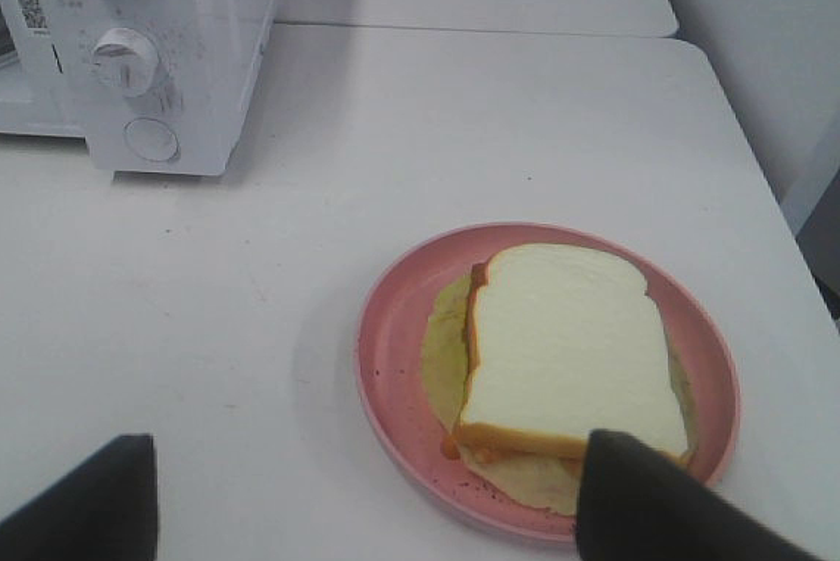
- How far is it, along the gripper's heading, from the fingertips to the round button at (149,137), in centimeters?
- It's 40.9cm.
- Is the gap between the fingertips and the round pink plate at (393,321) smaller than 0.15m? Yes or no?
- no
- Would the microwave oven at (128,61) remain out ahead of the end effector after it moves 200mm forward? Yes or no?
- yes
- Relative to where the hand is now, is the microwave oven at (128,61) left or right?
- The answer is left.
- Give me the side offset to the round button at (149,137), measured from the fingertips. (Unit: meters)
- Estimate: 0.141m left.
